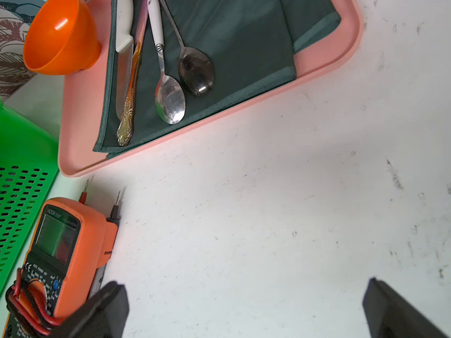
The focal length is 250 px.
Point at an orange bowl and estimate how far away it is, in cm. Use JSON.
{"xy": [71, 44], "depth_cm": 30.5}
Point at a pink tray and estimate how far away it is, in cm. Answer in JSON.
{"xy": [329, 53], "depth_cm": 21.9}
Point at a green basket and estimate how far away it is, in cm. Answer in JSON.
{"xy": [7, 168], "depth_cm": 28.2}
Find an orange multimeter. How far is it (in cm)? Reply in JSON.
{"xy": [73, 239], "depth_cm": 23.7}
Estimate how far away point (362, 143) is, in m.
0.19
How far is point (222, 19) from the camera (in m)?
0.26
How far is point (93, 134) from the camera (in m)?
0.33
